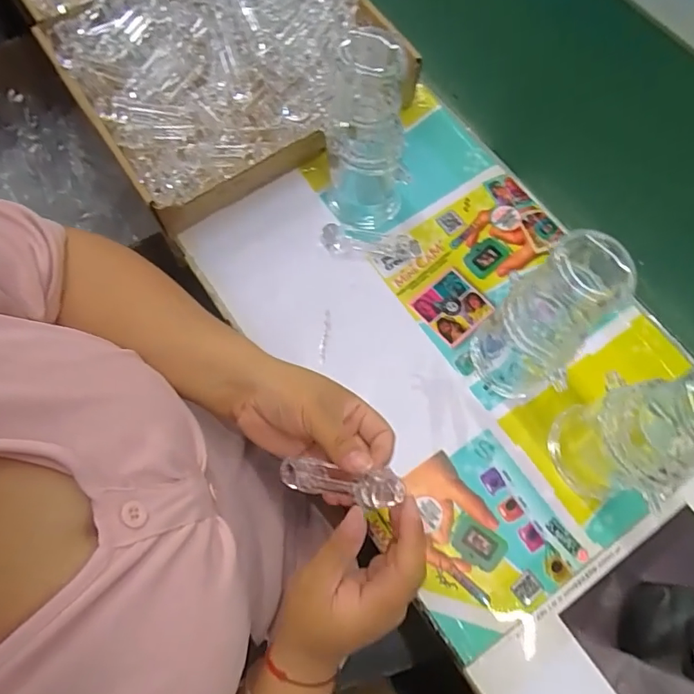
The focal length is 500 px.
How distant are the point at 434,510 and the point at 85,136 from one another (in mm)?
701

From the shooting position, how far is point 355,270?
504 mm

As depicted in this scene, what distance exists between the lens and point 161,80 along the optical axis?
21.17 inches

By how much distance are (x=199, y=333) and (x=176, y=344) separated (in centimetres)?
1.9

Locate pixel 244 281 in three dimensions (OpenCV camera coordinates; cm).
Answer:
(-10.2, -6.5, 49.8)

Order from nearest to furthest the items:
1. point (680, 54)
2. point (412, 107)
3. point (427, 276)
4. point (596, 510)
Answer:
point (596, 510)
point (427, 276)
point (412, 107)
point (680, 54)

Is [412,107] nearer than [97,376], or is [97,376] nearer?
[97,376]

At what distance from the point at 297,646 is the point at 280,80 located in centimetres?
52.1

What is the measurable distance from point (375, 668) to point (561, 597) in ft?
0.78

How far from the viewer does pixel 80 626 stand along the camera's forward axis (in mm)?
233

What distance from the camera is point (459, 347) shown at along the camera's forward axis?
47.4 centimetres

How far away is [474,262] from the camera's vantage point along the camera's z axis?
19.82 inches

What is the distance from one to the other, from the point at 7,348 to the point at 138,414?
78 mm

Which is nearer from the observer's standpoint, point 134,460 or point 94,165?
point 134,460

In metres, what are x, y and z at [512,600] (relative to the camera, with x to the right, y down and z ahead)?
(0.132, 0.203, 0.402)

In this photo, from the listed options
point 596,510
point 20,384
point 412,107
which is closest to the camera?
point 20,384

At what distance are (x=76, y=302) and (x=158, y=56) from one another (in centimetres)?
32.1

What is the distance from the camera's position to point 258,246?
0.51 meters

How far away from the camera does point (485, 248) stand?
50.8cm

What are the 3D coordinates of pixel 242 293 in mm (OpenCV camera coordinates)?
(-102, -52, 492)

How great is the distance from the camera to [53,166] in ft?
2.45

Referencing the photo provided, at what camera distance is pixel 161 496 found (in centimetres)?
30.0

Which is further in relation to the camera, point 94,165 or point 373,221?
point 94,165
